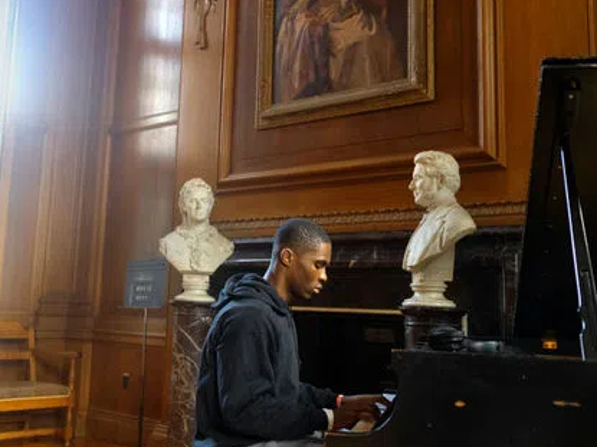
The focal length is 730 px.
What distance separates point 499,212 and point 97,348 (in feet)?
11.1

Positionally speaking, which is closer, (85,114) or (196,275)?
(196,275)

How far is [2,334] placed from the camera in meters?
5.29

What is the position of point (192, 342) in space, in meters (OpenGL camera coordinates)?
(-0.65, -0.72, -4.44)

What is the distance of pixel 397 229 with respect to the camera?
4175mm

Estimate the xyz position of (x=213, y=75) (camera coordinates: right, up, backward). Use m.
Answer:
(-0.62, 1.08, -5.24)

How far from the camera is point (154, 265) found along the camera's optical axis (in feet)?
15.2

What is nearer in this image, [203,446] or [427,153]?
[203,446]

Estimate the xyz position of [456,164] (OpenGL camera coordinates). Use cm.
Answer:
(79, 30, -372)

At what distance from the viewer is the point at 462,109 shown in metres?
4.09

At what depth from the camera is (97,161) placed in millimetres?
5922

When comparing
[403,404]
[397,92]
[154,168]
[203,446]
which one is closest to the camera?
[403,404]

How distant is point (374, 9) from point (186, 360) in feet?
8.02

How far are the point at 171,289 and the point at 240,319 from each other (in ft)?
10.6

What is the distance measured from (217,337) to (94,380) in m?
3.92

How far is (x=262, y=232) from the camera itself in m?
4.76

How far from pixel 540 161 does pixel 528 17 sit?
82.2 inches

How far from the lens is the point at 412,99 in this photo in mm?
4263

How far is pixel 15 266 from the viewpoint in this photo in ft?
18.1

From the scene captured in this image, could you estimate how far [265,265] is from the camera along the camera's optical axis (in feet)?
15.1

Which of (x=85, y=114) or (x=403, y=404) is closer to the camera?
(x=403, y=404)

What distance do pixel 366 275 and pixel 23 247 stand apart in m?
2.87

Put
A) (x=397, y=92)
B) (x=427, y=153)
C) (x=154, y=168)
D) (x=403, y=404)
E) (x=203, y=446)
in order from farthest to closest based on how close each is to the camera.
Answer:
(x=154, y=168) > (x=397, y=92) > (x=427, y=153) > (x=203, y=446) > (x=403, y=404)
